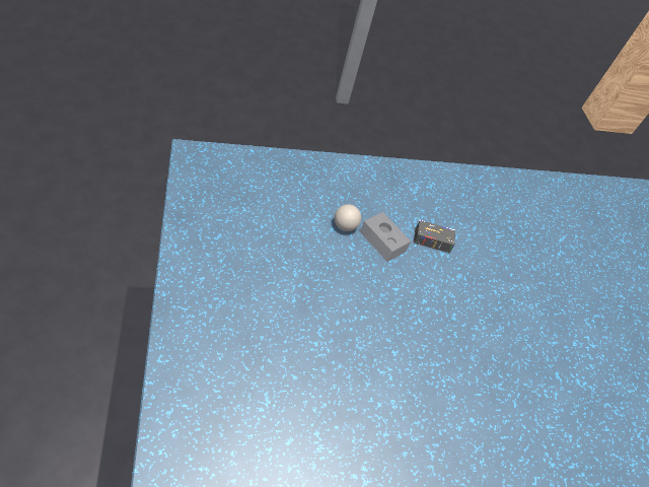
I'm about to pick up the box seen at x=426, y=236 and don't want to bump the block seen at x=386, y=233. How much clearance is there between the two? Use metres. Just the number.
0.024

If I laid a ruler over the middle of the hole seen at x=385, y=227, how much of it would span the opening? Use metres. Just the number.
0.020

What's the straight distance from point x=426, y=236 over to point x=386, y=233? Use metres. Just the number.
0.068

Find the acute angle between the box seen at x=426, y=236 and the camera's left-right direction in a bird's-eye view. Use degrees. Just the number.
12

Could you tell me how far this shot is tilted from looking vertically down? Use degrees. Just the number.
40

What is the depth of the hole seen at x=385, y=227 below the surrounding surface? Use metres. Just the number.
0.009

